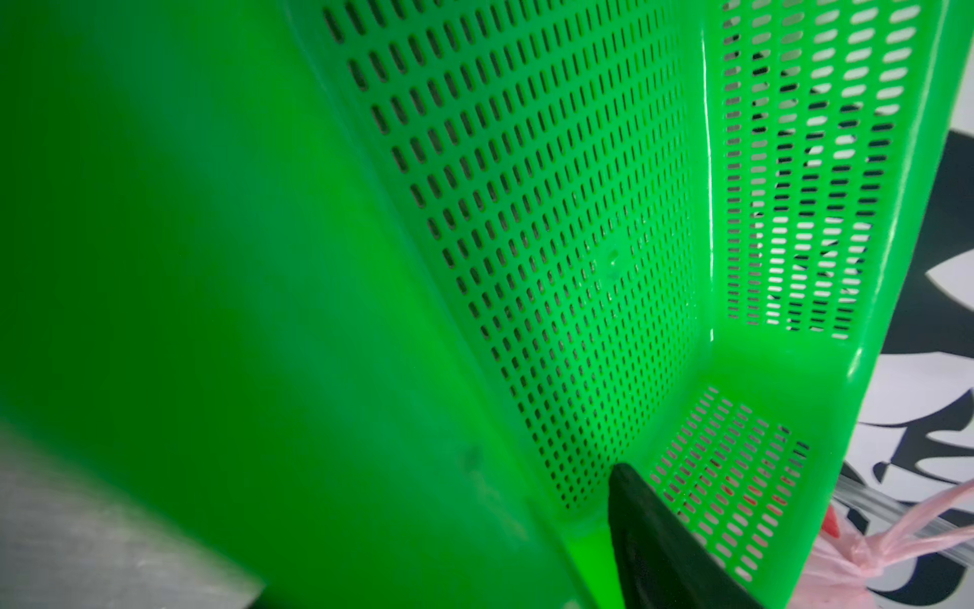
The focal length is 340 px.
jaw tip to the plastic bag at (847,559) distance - 42 centimeters
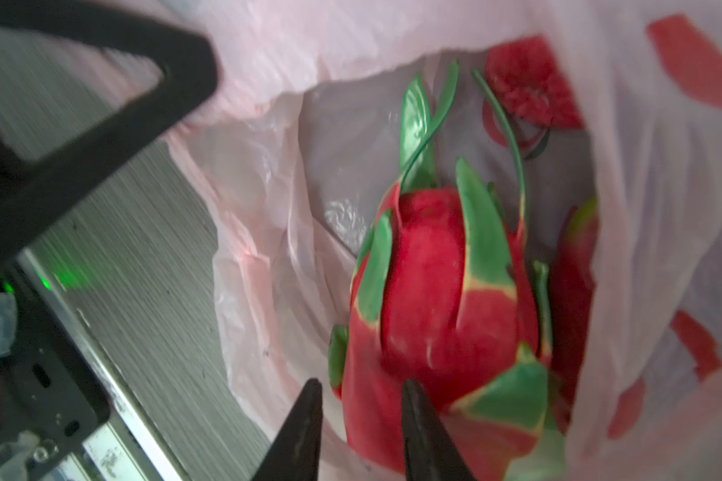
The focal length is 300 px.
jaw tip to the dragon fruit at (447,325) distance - 3 centimeters
